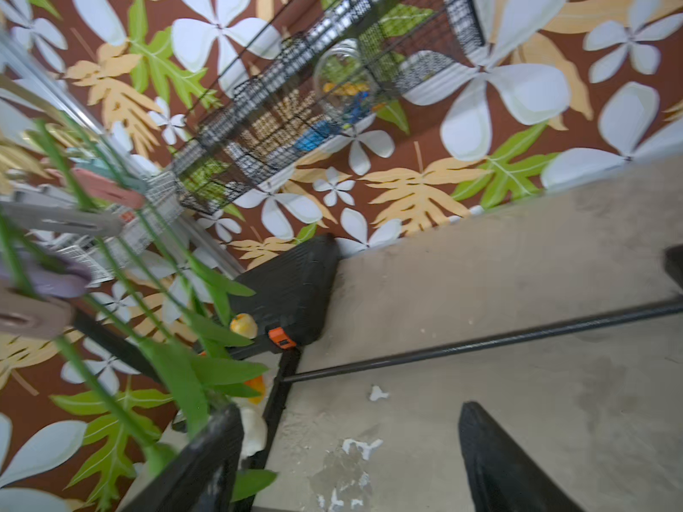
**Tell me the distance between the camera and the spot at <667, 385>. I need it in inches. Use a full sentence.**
In camera coordinates, the spot at <667, 385> has a depth of 9.7 inches.

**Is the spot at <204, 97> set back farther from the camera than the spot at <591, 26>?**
Yes

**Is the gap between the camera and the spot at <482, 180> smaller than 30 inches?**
Yes

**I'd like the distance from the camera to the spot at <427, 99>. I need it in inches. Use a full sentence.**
The spot at <427, 99> has a depth from the camera of 18.9 inches.

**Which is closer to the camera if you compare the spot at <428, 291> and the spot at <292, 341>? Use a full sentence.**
Depth-wise, of the spot at <428, 291> and the spot at <292, 341>, the nearer is the spot at <428, 291>.

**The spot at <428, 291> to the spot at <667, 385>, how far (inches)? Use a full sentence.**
From the spot at <428, 291> to the spot at <667, 385> it is 11.2 inches.

